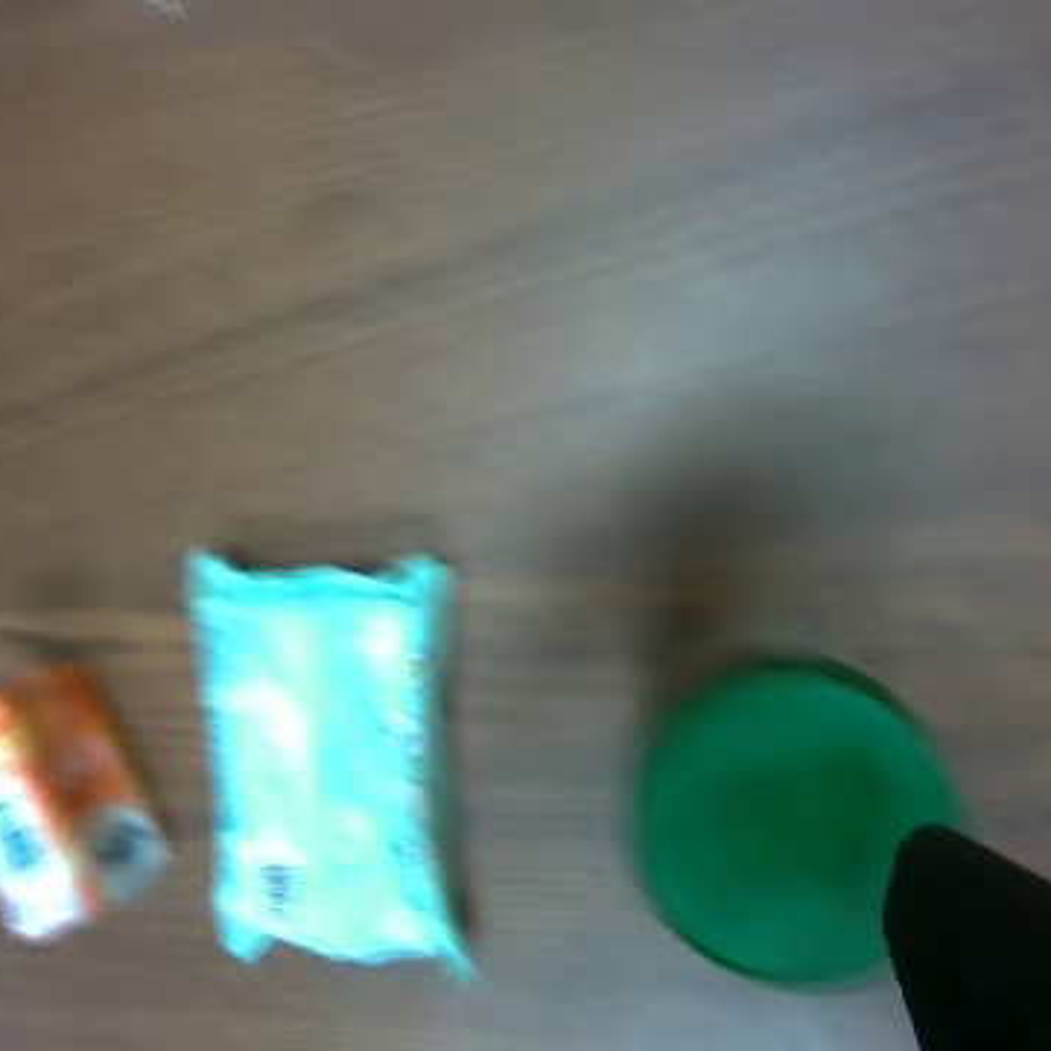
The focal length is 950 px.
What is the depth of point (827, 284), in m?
0.257
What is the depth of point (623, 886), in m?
0.282
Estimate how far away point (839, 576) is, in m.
0.261
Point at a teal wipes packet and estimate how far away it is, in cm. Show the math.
Position in the image: (319, 637)
Endpoints: (319, 568), (336, 958)
Span in the image = √((336 - 319)² + (958 - 568)²) = 390 px
Physical span ≈ 12.2 cm
Distance from the camera = focal length · physical span / span in the image = 950 · 12.2 / 390 = 29.7 cm
